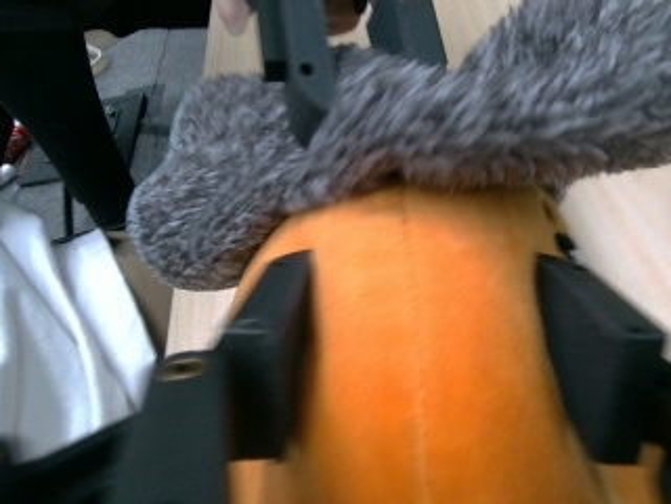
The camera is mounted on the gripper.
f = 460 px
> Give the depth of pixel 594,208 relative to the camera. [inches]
8.3 inches
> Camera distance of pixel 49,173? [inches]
51.4 inches
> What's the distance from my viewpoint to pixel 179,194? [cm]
13.0 centimetres
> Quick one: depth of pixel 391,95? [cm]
9.5 centimetres
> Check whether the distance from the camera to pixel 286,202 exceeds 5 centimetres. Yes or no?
yes
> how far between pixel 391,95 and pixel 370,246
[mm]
32 millimetres
